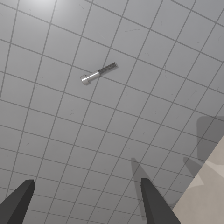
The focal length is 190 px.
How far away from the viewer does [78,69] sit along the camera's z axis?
329 mm

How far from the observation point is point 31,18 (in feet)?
0.954

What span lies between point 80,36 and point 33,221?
1.424 feet

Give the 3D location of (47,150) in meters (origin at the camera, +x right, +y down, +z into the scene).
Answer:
(-0.129, 0.078, 0.386)

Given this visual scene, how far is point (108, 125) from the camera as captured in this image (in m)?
0.378

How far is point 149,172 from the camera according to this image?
1.434 ft

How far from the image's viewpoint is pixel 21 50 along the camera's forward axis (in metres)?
0.307

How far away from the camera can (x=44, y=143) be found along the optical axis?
0.379m

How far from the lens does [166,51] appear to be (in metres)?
0.333

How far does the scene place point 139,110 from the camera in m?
0.373

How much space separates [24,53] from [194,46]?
0.283 metres

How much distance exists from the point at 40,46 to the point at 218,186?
65.2 cm

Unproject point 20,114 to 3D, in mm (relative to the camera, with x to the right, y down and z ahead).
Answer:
(-166, 4, 349)
